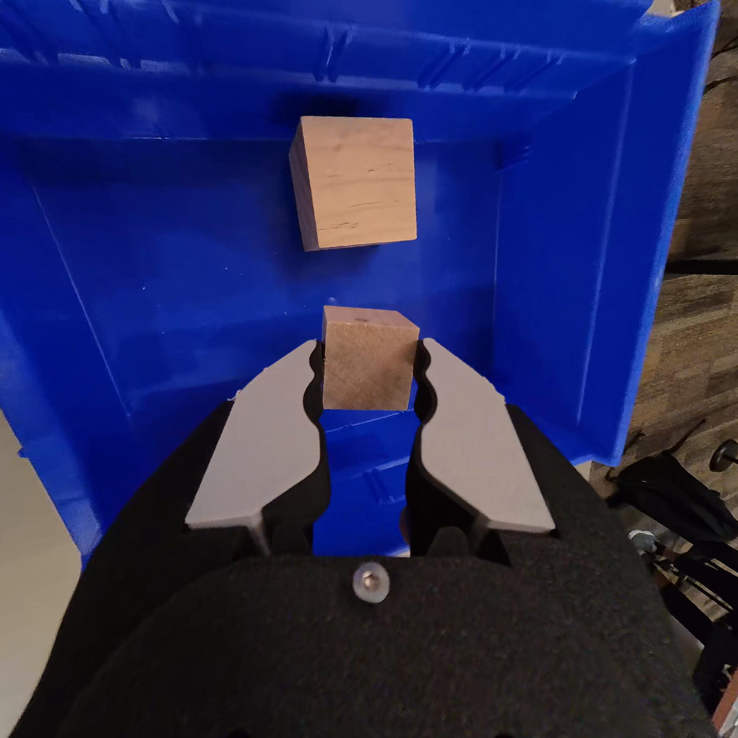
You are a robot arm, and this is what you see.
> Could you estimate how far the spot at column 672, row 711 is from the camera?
4 centimeters
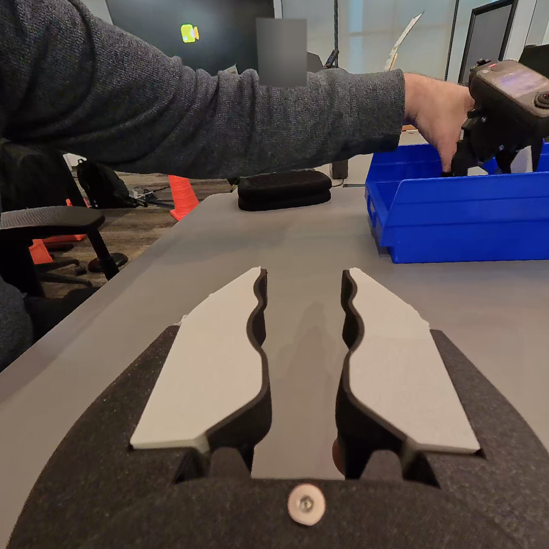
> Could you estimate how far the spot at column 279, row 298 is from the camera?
33 centimeters
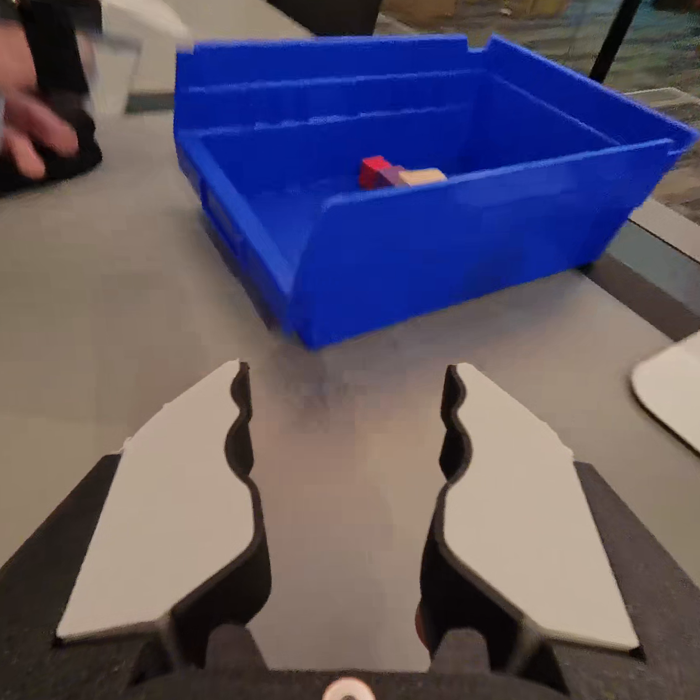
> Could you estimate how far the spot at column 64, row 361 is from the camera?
25 centimeters
